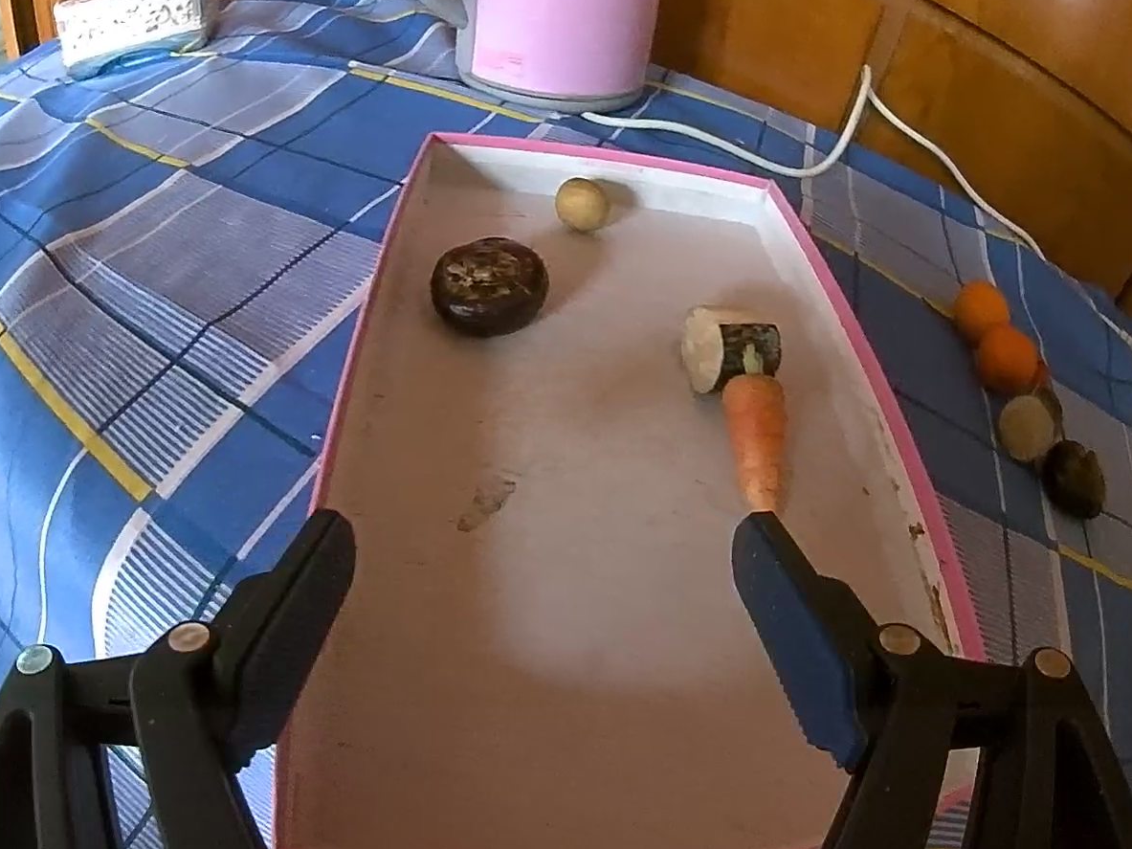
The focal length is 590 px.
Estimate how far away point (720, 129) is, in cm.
41.3
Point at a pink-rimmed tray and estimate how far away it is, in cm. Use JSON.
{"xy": [373, 303], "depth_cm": 19.6}
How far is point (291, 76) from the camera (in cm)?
39.9
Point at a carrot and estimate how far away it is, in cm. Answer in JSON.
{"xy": [759, 437], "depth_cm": 18.2}
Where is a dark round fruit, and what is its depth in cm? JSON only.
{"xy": [491, 286], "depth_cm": 21.3}
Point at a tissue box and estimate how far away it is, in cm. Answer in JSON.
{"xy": [135, 1], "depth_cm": 39.8}
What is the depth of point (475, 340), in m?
0.222
